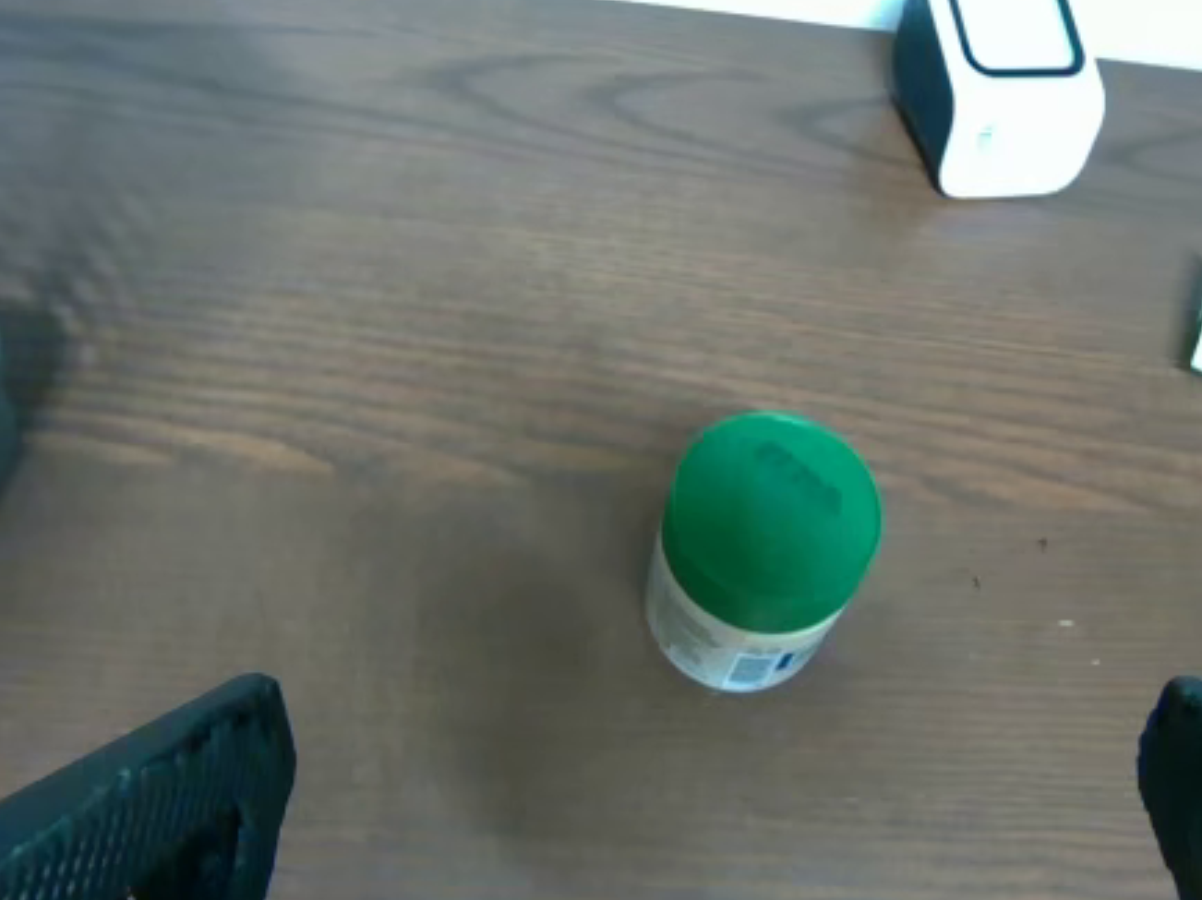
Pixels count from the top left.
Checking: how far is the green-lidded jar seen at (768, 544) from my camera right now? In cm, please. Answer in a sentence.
Looking through the camera, the green-lidded jar seen at (768, 544) is about 26.5 centimetres away.

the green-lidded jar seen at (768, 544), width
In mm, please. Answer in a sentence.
A grasp on the green-lidded jar seen at (768, 544) requires a jaw opening of about 60 millimetres.

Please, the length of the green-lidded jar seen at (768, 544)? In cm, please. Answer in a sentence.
End to end, the green-lidded jar seen at (768, 544) spans about 9.9 centimetres.

